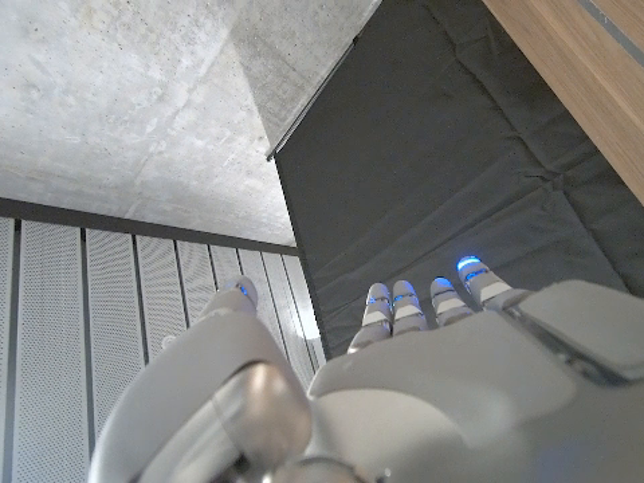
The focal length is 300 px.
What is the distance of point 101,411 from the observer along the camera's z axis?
105.4cm

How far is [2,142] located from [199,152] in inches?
22.32

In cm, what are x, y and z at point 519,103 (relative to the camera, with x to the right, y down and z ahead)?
(44.2, -28.0, 66.6)

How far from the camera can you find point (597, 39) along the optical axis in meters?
0.352

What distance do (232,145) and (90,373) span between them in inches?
37.47

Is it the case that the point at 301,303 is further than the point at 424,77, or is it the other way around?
the point at 301,303

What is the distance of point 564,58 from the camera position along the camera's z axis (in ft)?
1.492

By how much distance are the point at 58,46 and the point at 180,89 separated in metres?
0.290

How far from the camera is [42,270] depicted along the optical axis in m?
1.114

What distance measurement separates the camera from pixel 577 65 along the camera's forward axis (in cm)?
42.7

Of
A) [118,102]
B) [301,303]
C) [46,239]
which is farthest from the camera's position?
[301,303]

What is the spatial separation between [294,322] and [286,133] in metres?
1.120

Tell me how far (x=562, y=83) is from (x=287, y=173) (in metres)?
0.937

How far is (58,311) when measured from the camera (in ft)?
3.587

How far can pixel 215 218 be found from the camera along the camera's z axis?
1.674 metres

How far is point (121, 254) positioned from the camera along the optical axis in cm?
135.7

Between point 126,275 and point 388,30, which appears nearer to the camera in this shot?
point 388,30

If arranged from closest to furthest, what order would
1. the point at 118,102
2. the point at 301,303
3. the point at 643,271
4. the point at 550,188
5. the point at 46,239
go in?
the point at 643,271, the point at 550,188, the point at 118,102, the point at 46,239, the point at 301,303

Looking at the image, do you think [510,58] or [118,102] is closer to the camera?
[510,58]

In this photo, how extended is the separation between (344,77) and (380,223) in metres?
0.512

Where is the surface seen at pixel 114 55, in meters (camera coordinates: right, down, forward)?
(-0.567, -0.466, 0.853)

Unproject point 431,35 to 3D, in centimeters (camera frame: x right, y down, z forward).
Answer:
(30.2, -51.8, 83.6)

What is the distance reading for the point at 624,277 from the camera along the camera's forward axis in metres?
0.534
